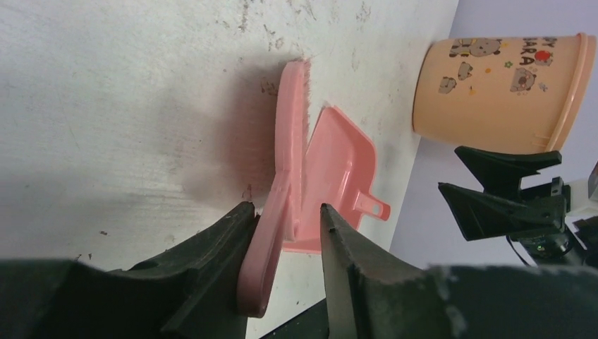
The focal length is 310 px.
For the surface at (235, 159) versus the surface at (481, 143), closer to the camera is the surface at (235, 159).
Between the surface at (577, 144) and the surface at (239, 80), the more distant from the lens is the surface at (577, 144).
The image puts the surface at (344, 121) at a depth of 0.32 meters.
Comparing the surface at (455, 175) with the surface at (530, 215), the object at greater depth is the surface at (455, 175).
The distance of the surface at (239, 80) from the surface at (344, 121) is about 0.16 meters.
In the real scene, the surface at (455, 175) and the surface at (481, 143) are separated by 0.21 meters, point to point.
The Euclidean distance from the surface at (235, 159) to the surface at (530, 215) measures 0.33 meters.
